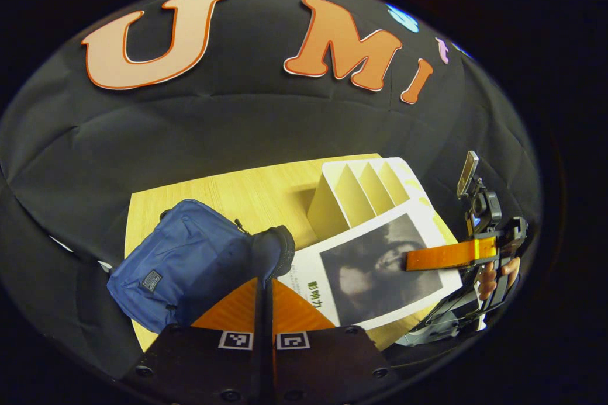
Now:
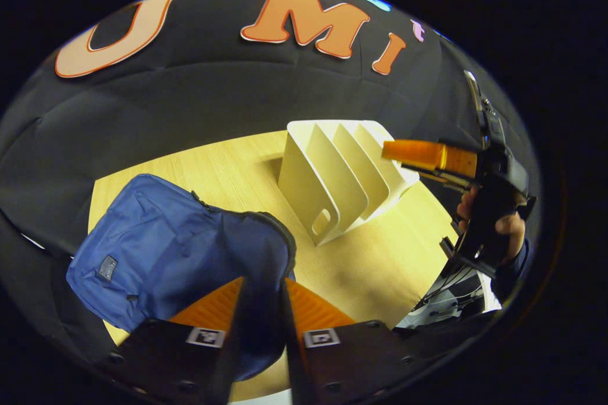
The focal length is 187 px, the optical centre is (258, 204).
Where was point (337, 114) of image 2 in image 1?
[364, 146]
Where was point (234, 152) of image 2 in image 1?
[268, 179]
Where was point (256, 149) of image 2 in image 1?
[288, 179]
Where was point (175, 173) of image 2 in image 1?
[213, 197]
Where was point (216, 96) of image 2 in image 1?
[256, 128]
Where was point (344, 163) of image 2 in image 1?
[367, 202]
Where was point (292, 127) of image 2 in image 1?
[325, 168]
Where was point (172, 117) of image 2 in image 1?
[214, 144]
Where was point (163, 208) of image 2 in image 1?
[208, 233]
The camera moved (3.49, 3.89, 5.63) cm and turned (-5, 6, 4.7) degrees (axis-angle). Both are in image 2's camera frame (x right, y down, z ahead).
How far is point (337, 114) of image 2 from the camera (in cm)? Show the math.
Match in image 1: (364, 146)
Lens distortion: too large to triangulate
Depth: about 67.4 cm
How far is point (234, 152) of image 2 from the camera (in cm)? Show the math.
Match in image 1: (268, 179)
Lens distortion: too large to triangulate
Depth: about 57.7 cm
